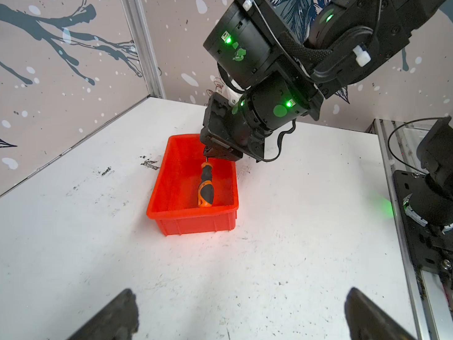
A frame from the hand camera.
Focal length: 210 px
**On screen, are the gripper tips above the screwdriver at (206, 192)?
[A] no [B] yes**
A

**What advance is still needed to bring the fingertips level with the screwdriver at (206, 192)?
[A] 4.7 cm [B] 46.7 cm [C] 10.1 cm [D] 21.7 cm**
D

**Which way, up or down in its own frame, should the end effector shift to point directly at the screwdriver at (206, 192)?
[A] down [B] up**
A

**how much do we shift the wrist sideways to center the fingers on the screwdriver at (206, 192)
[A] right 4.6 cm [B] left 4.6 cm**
B

